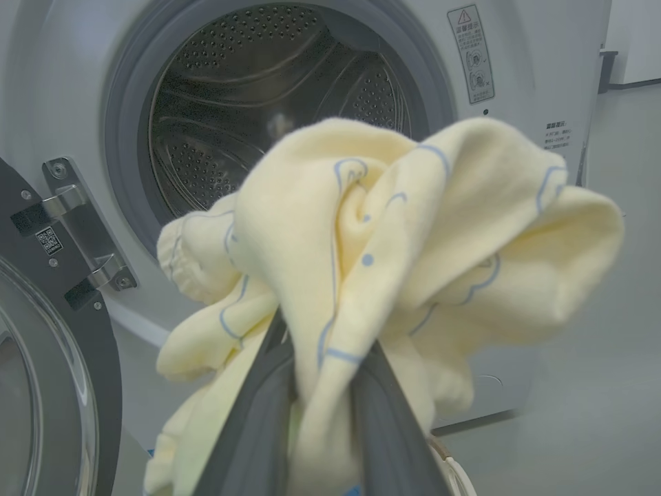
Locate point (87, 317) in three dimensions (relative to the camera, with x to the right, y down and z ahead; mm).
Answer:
(-213, 61, 278)

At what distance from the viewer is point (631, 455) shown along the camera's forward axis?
1.705 ft

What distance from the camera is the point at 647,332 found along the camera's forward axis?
2.488 feet

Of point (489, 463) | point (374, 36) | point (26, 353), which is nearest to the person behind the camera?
point (26, 353)

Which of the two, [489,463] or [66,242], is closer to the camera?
[66,242]

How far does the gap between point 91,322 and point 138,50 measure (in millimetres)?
238

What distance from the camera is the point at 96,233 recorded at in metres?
0.311

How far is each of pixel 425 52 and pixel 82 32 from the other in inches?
11.18

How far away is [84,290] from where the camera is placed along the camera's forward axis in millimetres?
288

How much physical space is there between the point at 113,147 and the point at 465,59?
324 millimetres

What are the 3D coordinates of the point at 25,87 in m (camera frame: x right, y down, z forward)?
(-0.250, -0.133, 0.259)

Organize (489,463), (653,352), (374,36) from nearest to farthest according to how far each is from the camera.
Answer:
(374,36) < (489,463) < (653,352)

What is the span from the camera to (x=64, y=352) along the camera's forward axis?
25.3 cm

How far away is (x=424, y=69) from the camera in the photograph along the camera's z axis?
0.308m

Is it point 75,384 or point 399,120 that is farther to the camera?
point 399,120

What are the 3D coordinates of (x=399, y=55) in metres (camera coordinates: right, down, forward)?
(0.063, -0.175, 0.314)

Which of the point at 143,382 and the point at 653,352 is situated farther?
the point at 653,352

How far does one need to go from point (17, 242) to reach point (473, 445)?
64.1 centimetres

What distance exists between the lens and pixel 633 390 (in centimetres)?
62.6

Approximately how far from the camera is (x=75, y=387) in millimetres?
257

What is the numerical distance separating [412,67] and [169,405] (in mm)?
462

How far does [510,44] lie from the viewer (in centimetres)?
29.5

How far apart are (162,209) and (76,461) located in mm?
239
